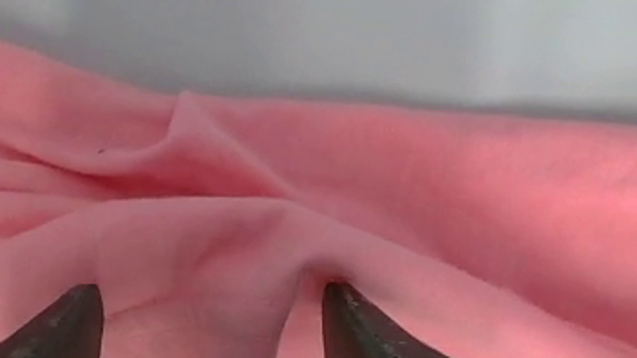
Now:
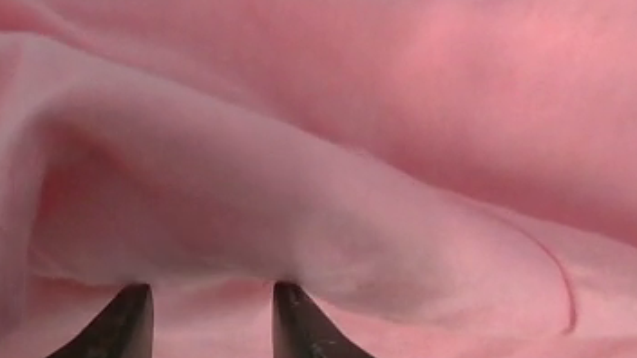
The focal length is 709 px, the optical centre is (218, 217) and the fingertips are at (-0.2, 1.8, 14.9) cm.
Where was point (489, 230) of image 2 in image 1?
out of view
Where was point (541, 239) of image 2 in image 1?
out of view
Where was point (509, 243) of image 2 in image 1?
out of view
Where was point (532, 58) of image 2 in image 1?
out of view
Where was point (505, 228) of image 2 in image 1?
out of view
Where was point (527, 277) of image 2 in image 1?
out of view
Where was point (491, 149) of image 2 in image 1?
[616, 297]
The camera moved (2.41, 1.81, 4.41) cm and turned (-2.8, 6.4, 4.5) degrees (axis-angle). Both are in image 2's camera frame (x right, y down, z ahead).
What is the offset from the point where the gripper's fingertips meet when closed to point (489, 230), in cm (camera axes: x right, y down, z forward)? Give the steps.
In image 1: out of view, so can't triangulate
Estimated depth ~ 13.1 cm
Right of the camera = (x - centre x) * depth / focal length = (489 - 218) * 13.1 / 709 = 5.0 cm
Down from the camera = (y - centre y) * depth / focal length = (230 - 217) * 13.1 / 709 = 0.2 cm
From the fingertips = (right, down, depth) - fingertips = (5.0, 0.2, 13.1) - (-0.2, 1.8, 14.9) = (5.2, -1.6, -1.8) cm
If I closed now, would that point be between the fingertips? no
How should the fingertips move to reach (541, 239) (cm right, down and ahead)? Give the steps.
In image 1: out of view, so can't triangulate
Estimated depth ~ 13.6 cm
Right of the camera = (x - centre x) * depth / focal length = (541 - 218) * 13.6 / 709 = 6.2 cm
Down from the camera = (y - centre y) * depth / focal length = (239 - 217) * 13.6 / 709 = 0.4 cm
From the fingertips = (right, down, depth) - fingertips = (6.2, 0.4, 13.6) - (-0.2, 1.8, 14.9) = (6.4, -1.4, -1.3) cm
If I closed now, would that point be between the fingertips? no
